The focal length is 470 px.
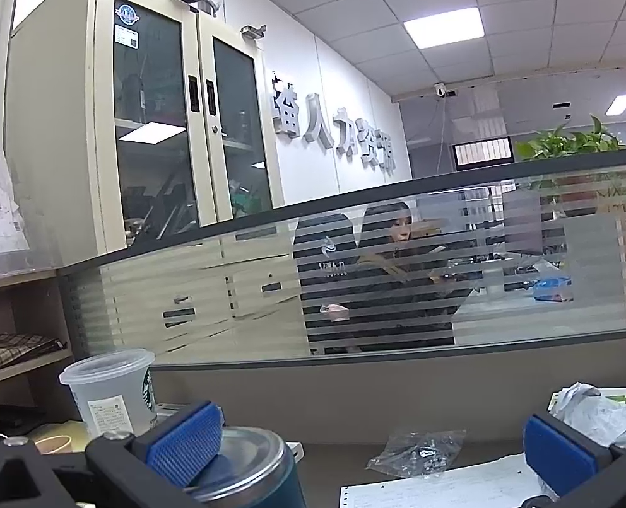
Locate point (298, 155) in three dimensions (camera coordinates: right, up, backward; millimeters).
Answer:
(-90, 580, -2727)

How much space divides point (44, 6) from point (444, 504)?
1.369 meters

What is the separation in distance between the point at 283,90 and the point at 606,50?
3.241 meters

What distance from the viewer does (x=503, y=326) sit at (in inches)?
20.67

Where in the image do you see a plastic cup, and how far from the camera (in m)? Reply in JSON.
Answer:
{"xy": [112, 391], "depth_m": 0.612}

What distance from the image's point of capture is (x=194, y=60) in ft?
4.014

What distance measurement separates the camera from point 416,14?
3031mm

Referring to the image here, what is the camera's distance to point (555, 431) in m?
0.095

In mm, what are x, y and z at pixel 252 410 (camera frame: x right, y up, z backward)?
(-95, -235, -683)

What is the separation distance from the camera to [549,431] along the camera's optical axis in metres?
0.097

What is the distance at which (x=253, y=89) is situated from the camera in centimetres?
150.7

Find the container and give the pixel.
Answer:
(267, 495)

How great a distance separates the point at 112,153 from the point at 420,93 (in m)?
4.438

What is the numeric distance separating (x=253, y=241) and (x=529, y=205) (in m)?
0.376

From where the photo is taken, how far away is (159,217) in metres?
1.065

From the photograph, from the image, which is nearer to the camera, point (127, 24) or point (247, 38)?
point (127, 24)

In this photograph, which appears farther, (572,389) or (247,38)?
(247,38)

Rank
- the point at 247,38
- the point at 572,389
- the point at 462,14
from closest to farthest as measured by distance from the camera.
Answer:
the point at 572,389, the point at 247,38, the point at 462,14

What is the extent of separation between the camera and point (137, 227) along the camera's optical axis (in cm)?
100.0
